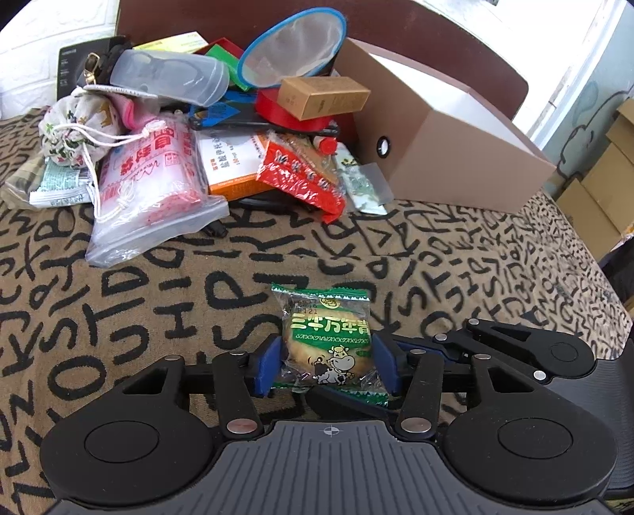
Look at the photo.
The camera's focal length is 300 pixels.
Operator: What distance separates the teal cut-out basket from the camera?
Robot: The camera can't see the teal cut-out basket from here.
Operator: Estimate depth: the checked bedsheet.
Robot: I can't answer that: there isn't a checked bedsheet in the photo.
Operator: Where in the image do you see the red snack packet, and how far from the camera (in meters)?
Robot: (305, 174), 0.222 meters
Operator: Where in the image do you see the green-wrapped biscuit packet, and how far from the camera (in meters)?
Robot: (328, 344), 0.146 meters
Operator: How far does the camera sit from the small tan box?
Robot: 0.201 meters
